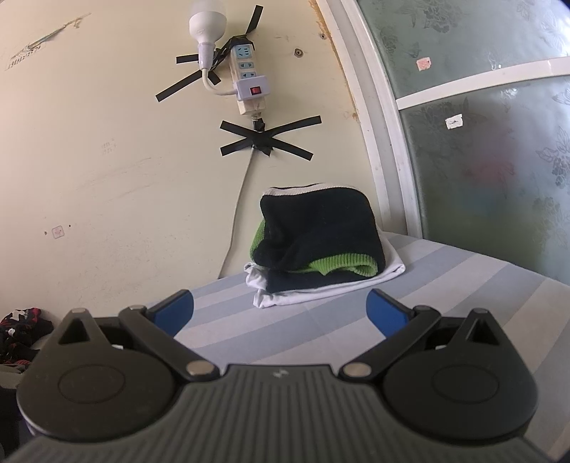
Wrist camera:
**Question:** How far away does the spot at (170, 164) sit from the point where this was shot?
**Answer:** 44 cm.

**Question:** Say which is more distant from the camera: the spot at (130, 343) or the spot at (334, 141).
**Answer:** The spot at (334, 141).

**Question:** Which one is closer up, the spot at (402, 354) or the spot at (395, 190)?
**Answer:** The spot at (402, 354).

**Question:** In the actual world, the spot at (334, 141) is how far from the spot at (170, 164)?
**Answer:** 32 cm.

**Question:** What is the distance between the camera and the spot at (258, 47)?
**Answer:** 46 cm.

**Question:** Measure how far the spot at (130, 343) and the spot at (102, 94) are from each other.
**Answer:** 56 cm.

